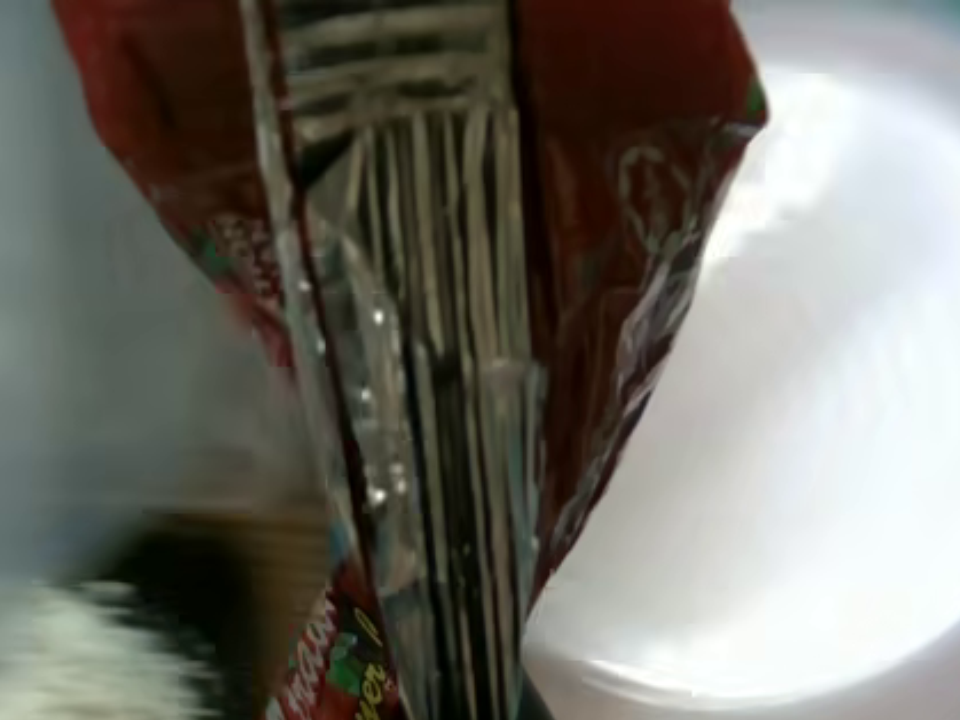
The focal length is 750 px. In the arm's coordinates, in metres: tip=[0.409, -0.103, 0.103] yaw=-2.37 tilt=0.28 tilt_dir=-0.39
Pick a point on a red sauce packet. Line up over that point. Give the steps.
Red sauce packet: at (425, 345)
Spot straight below the gripper: (514, 468)
Error right in the image ≈ -0.001 m
Error up in the image ≈ 0.046 m
Image right, in the arm's axes = (cos(yaw), sin(yaw)) = (cos(-2.37), sin(-2.37)) = (-0.717, -0.697)
Image up, in the arm's axes = (-sin(yaw), cos(yaw)) = (0.697, -0.717)
Move = error right × image right + error up × image up = -0.001 × (-0.717, -0.697) + 0.046 × (0.697, -0.717) = (0.033, -0.032) m
New position = tip + move = (0.409, -0.103) + (0.033, -0.032) = (0.442, -0.135) m
Distance to move = √(0.033² + (-0.032)²) = 0.046 m
Already lined up (within 0.02 m)? 0.046 ≥ 0.02, so no
